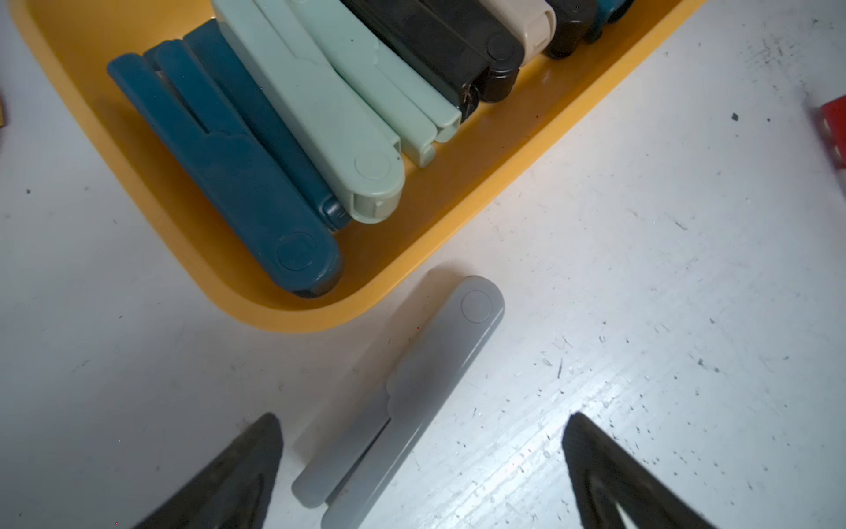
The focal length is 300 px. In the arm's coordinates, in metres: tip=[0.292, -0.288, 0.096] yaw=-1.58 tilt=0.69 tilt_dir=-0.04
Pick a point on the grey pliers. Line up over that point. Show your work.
Grey pliers: pixel (412, 389)
Going straight down, the gripper lands at: (419, 390)
Gap right in the picture ≈ -0.003 m
Gap up in the picture ≈ 0.001 m
Picture right, in the arm's axes = (cos(yaw), sin(yaw)) = (cos(-1.58), sin(-1.58)) = (-0.009, -1.000)
Picture up, in the arm's axes = (-sin(yaw), cos(yaw)) = (1.000, -0.009)
Move = gap right · picture right + gap up · picture up = -0.003 · (-0.009, -1.000) + 0.001 · (1.000, -0.009) = (0.001, 0.003) m
Target = tip + move = (0.292, -0.288) + (0.001, 0.003) = (0.293, -0.285) m
Distance to move = √(0.001² + 0.003²) = 0.003 m
Lined up before the move (within 0.02 m)? 0.003 < 0.02, so yes
